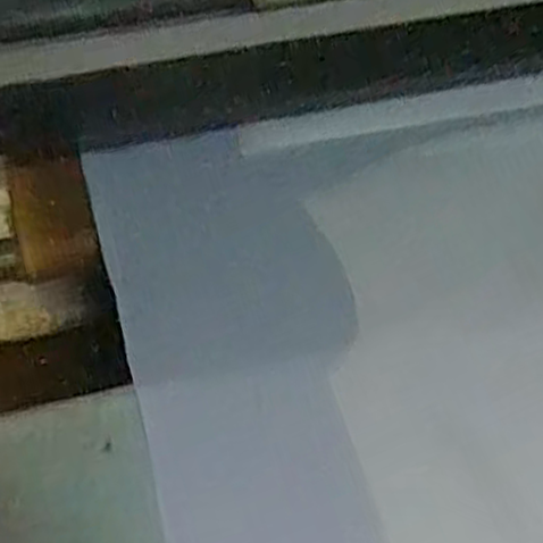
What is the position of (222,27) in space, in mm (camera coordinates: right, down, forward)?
(-37, -184, 642)

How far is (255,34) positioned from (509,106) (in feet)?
1.202

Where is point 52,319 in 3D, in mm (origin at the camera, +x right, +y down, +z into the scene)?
(-249, 55, 966)

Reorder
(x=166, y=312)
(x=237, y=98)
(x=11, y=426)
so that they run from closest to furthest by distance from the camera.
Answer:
(x=11, y=426) < (x=237, y=98) < (x=166, y=312)

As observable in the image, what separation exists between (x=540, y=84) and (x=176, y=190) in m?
0.397

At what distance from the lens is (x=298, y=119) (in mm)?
887

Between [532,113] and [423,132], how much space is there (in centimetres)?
12.2

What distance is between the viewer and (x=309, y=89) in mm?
863

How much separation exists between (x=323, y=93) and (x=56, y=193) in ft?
0.961

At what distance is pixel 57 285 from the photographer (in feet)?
3.099

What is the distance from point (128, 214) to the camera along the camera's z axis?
2.957ft

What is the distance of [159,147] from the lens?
0.867 metres

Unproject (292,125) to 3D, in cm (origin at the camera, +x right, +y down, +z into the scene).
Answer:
(2.1, -15.0, 88.3)

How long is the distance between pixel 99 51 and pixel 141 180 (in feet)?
0.826

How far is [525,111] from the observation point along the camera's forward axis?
92.2cm

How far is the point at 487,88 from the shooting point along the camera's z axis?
92.7 centimetres

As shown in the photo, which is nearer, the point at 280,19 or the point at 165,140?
the point at 280,19

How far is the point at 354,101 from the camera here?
35.32 inches

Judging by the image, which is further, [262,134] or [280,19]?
[262,134]

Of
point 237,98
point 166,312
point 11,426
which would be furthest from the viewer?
point 166,312

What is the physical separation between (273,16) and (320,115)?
0.248m

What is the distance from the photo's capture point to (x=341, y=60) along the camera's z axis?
0.843 meters
